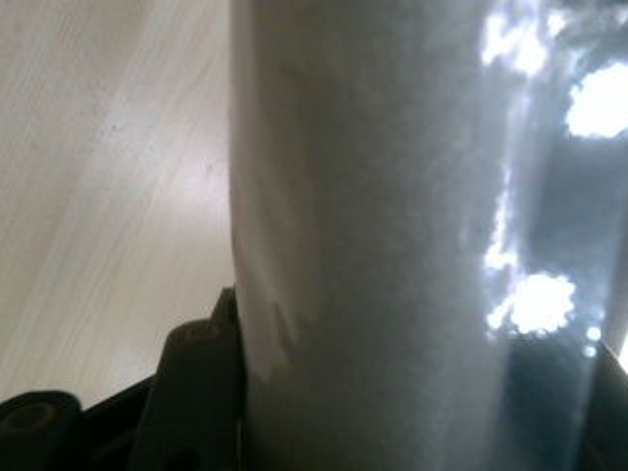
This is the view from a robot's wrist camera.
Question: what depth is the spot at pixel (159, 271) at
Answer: roughly 31.4 centimeters

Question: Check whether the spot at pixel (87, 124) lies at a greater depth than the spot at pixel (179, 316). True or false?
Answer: false

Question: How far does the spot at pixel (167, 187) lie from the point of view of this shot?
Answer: roughly 28.1 centimeters

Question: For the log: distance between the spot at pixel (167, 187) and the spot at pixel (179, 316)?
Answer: roughly 14.6 centimeters

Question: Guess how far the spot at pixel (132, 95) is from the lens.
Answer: roughly 21.5 centimeters

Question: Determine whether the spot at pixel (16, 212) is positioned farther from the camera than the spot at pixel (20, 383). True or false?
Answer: false

